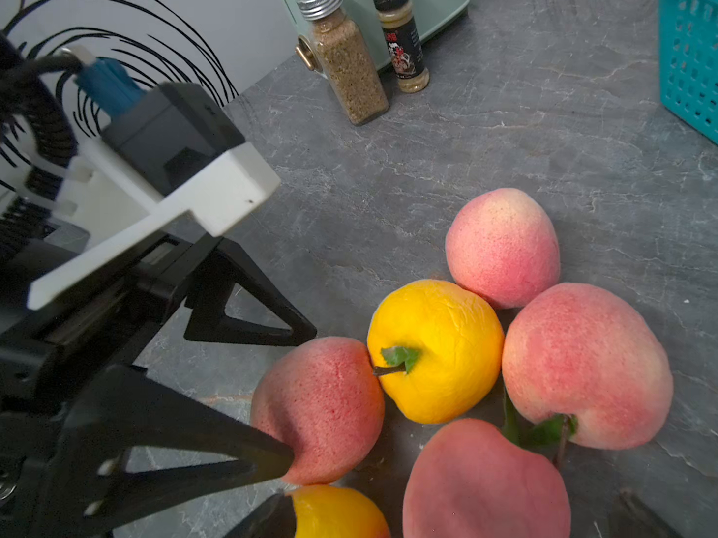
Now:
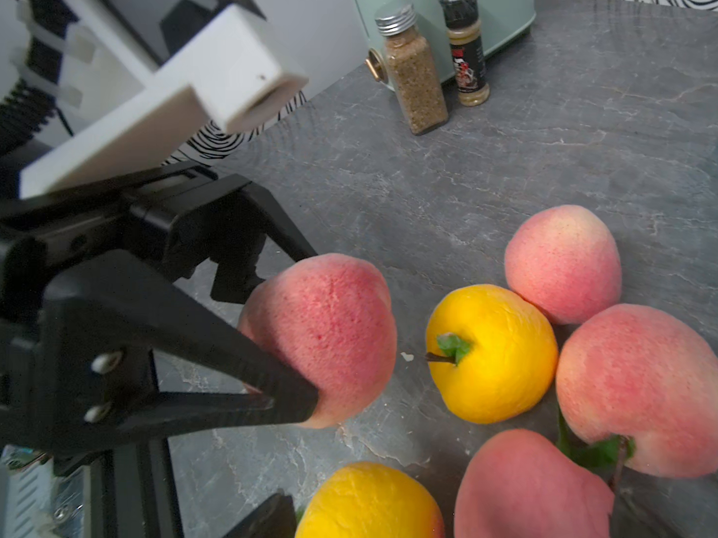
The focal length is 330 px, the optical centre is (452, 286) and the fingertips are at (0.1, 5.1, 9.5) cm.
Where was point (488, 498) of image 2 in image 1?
[431, 494]
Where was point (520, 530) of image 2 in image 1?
[462, 521]
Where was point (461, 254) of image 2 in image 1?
[407, 246]
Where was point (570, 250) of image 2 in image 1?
[505, 234]
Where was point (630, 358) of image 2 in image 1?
[568, 338]
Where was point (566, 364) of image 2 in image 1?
[510, 347]
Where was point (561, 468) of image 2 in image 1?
[501, 455]
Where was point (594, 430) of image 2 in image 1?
[538, 411]
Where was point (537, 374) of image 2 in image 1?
[488, 362]
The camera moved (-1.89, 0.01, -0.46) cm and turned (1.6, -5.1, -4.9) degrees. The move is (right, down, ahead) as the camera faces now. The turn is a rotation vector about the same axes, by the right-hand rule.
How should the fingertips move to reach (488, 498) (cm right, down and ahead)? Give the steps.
Match in image 1: (431, 494)
Lens distortion: small
With the camera's turn undone = (431, 494) rotated by (-1.6, 5.1, 4.9) degrees = (442, 505)
Parallax in x = 442 - 488 = -46 px
Pixels from centre = 442 - 452 = -10 px
Depth = (focal length * move right - pixels from centre * move ahead) / parallax = (330 * (-1.89) - (-10) * (-0.46)) / (-46) = (-623.7 - 4.6) / (-46) = -628.3 / (-46) = 13.7 cm
Right of the camera ≈ 1.5 cm
Down from the camera ≈ 8.3 cm
Offset = (right, down, depth) - fingertips = (1.5, 8.3, 13.7) - (0.1, 5.1, 9.5) = (1.4, 3.2, 4.2) cm
Between the fingers? no
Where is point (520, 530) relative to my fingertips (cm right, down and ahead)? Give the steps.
Match in image 1: (462, 521)
Lens distortion: small
With the camera's turn undone = (462, 521) rotated by (-1.6, 5.1, 4.9) degrees = (471, 537)
Parallax in x = 471 - 520 = -49 px
Pixels from centre = 471 - 452 = 19 px
Depth = (focal length * move right - pixels from centre * move ahead) / parallax = (330 * (-1.89) - 19 * (-0.46)) / (-49) = (-623.7 - (-8.74)) / (-49) = -614.96 / (-49) = 12.6 cm
Right of the camera ≈ 2.6 cm
Down from the camera ≈ 8.7 cm
Offset = (right, down, depth) - fingertips = (2.6, 8.7, 12.6) - (0.1, 5.1, 9.5) = (2.5, 3.6, 3.1) cm
Between the fingers? no
